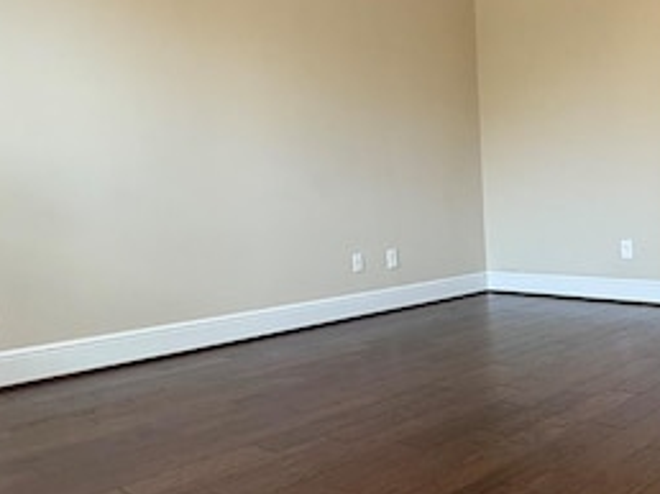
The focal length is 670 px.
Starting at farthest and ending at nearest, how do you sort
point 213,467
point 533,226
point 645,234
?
point 533,226 → point 645,234 → point 213,467

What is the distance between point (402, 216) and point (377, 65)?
0.97 metres

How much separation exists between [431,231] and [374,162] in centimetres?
64

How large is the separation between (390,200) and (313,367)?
5.38 feet

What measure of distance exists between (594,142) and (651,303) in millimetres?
1096

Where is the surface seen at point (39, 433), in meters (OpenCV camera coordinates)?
(-0.93, 0.64, 2.51)

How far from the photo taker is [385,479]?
5.69 ft

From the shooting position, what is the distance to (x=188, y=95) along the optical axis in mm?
3678

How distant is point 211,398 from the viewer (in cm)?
274

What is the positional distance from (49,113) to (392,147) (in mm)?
1953

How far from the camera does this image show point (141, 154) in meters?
3.55

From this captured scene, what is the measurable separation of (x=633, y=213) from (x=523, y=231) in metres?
0.91

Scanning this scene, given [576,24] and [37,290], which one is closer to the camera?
[37,290]

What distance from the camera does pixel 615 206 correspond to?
3.94 meters

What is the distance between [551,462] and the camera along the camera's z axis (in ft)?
5.52

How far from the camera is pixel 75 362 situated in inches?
132

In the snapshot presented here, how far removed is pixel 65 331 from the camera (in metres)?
3.34

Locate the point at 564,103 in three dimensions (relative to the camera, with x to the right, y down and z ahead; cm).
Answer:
(157, -95, 424)

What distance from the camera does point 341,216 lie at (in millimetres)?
4202

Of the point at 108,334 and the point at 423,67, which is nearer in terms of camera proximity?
the point at 108,334

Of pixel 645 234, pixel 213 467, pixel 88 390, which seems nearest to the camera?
pixel 213 467

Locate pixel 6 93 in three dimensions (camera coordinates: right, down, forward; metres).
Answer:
(-1.28, -0.63, 3.22)

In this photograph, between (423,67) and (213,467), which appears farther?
(423,67)
